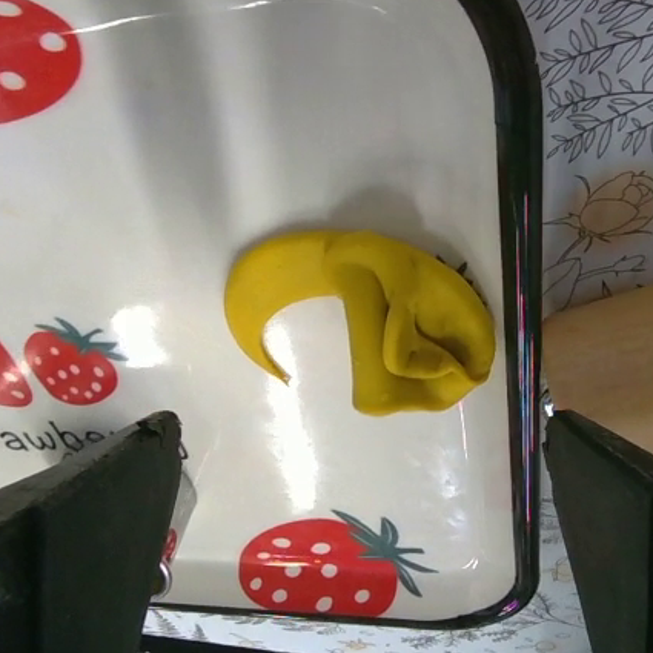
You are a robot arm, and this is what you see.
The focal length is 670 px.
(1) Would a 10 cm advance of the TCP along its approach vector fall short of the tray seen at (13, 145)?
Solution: nope
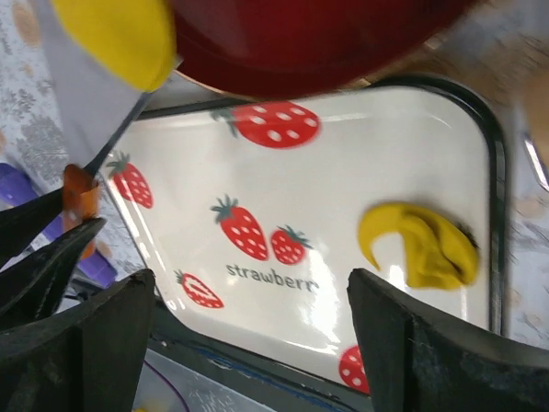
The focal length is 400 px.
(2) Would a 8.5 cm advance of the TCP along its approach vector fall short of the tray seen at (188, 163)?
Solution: yep
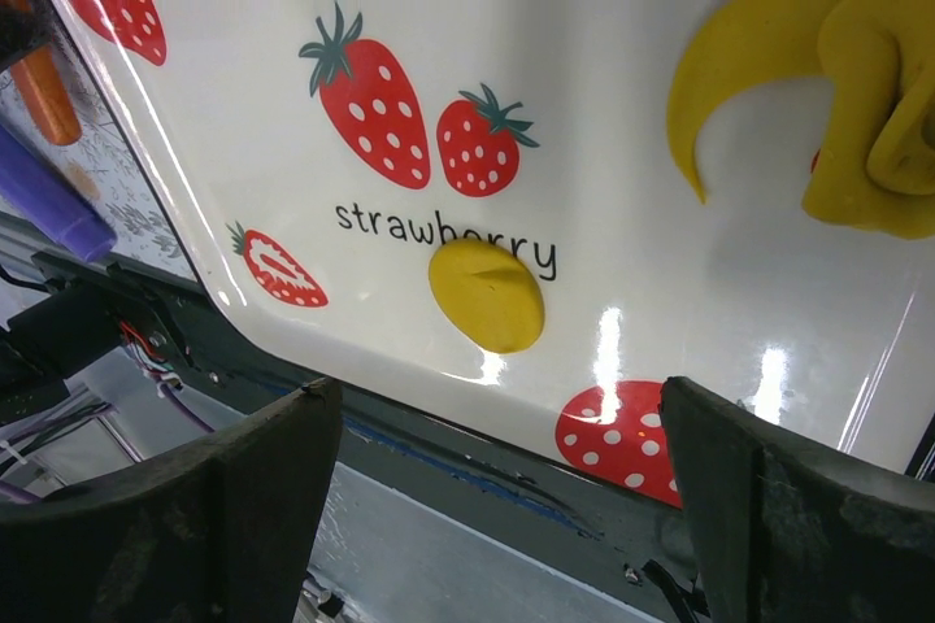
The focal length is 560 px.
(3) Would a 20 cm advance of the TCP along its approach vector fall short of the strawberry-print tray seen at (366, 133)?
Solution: nope
